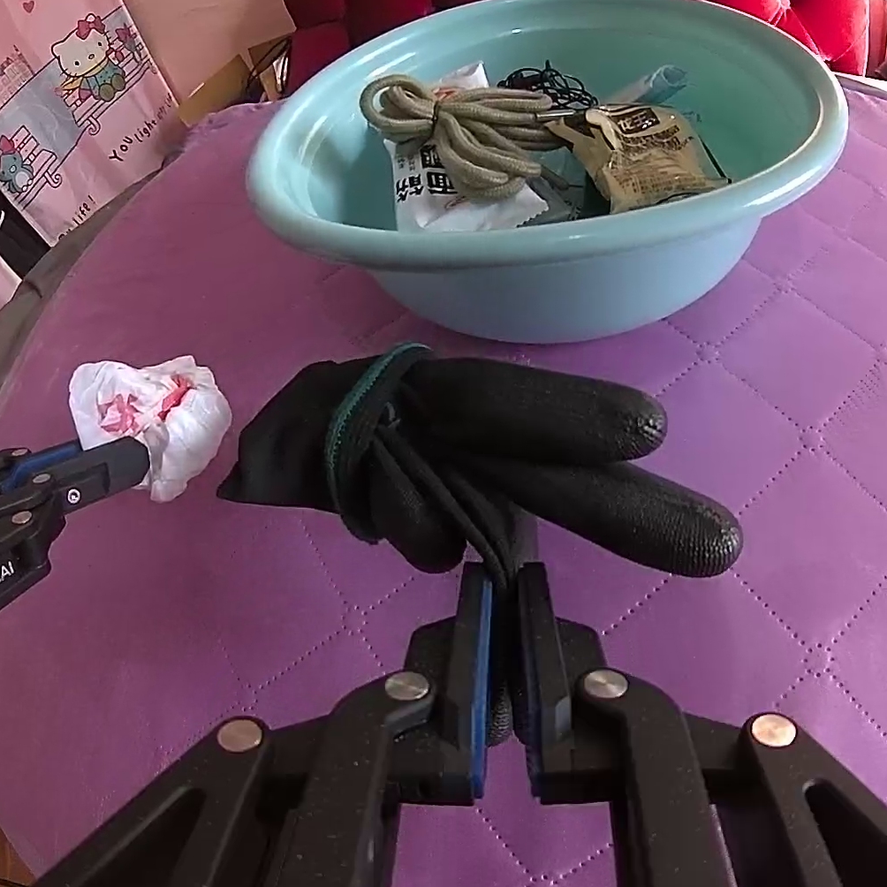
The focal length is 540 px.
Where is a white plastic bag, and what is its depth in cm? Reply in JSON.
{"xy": [170, 405], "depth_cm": 18.3}
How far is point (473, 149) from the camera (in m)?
0.20
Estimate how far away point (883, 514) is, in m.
0.17
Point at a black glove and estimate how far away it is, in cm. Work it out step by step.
Position in the image: (426, 452)
Opposite edges: (474, 546), (509, 364)
Size in pixels = √((509 - 474)² + (546 - 364)²) = 185 px
True size ≈ 4.5 cm
Depth = focal length × true size / size in pixels = 540 × 4.5 / 185 = 13.1 cm
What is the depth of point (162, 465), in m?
0.18
